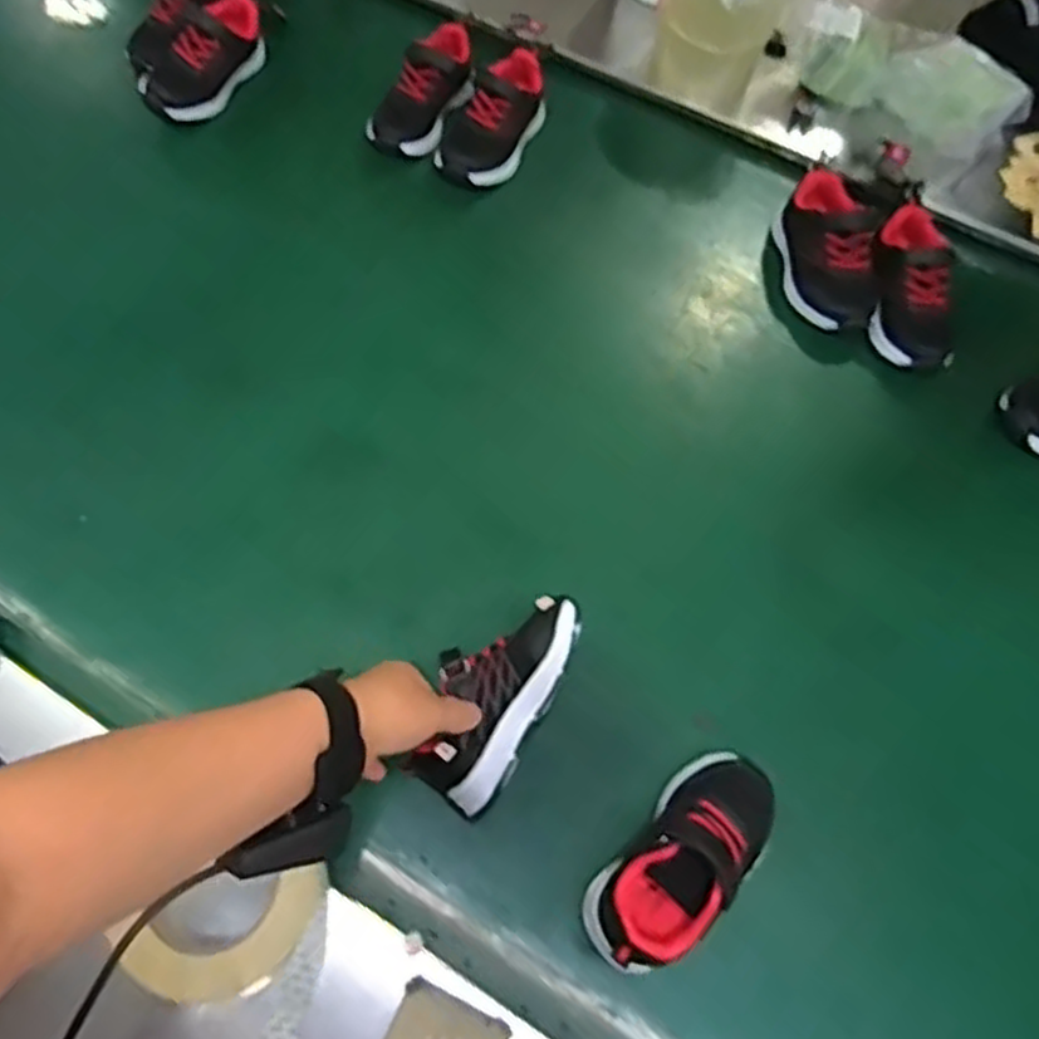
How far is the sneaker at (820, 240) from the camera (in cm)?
80.2
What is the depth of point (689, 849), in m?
0.528
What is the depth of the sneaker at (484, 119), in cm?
87.0
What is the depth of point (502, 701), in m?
0.581
